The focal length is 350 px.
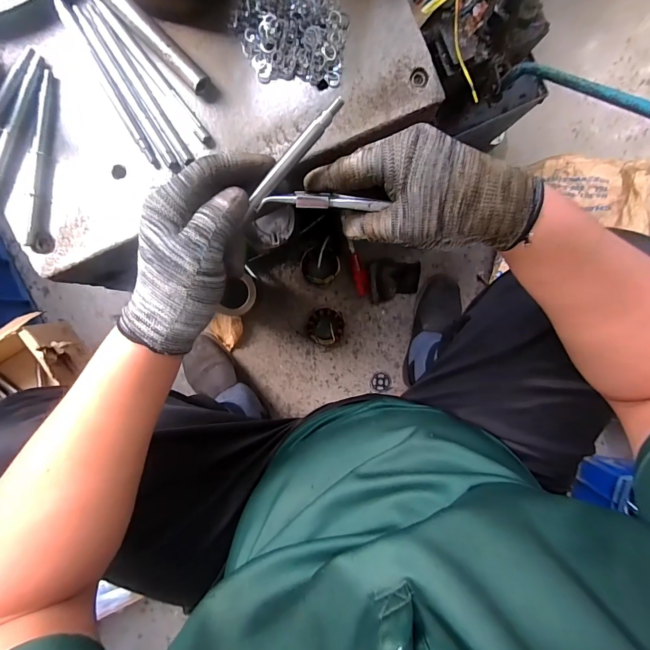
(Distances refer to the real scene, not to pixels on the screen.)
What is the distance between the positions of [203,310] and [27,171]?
249mm

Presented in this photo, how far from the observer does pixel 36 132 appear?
33.4cm

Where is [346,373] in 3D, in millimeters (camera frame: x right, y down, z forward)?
(50, 115, 832)

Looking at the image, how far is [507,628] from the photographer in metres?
0.190

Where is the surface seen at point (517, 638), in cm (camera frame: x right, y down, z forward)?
(10.1, 16.5, 18.6)

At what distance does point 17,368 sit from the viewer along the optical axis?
61.9 centimetres

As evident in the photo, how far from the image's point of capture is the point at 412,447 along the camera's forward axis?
1.106ft

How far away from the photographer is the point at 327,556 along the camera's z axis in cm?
28.2

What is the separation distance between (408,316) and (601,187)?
441 millimetres

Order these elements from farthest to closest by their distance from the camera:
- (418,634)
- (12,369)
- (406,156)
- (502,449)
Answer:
1. (12,369)
2. (502,449)
3. (406,156)
4. (418,634)

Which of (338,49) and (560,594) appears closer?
(560,594)

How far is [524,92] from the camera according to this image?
57.9cm

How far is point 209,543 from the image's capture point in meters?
0.392

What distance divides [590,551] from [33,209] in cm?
51.9

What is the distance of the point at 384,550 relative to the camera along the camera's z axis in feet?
0.838

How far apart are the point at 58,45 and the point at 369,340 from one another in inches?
26.82

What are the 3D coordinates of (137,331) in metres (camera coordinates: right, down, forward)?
(-0.135, 0.005, 0.254)

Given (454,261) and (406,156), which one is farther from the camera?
(454,261)

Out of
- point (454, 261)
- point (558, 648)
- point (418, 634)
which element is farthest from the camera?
point (454, 261)

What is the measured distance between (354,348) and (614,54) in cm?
96.3

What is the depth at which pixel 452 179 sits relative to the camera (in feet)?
0.772

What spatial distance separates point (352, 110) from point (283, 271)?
0.462 meters
